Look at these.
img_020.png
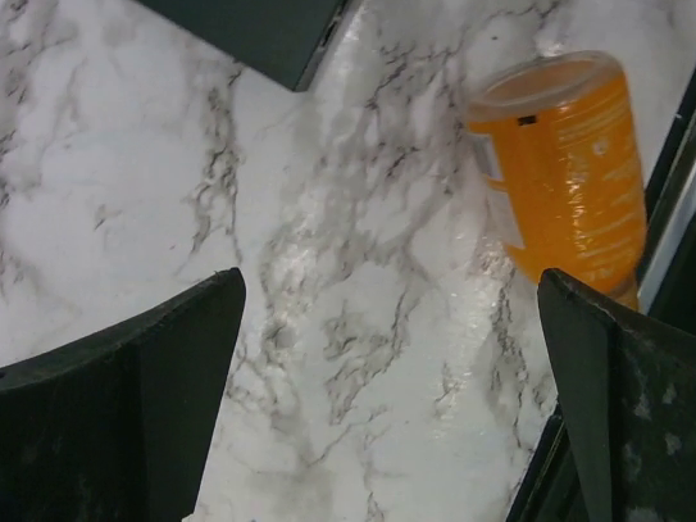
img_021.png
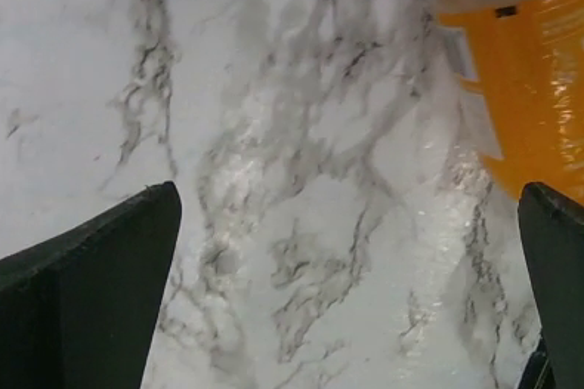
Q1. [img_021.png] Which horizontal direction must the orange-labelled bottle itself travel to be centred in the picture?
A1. left

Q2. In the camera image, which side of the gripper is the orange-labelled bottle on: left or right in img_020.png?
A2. right

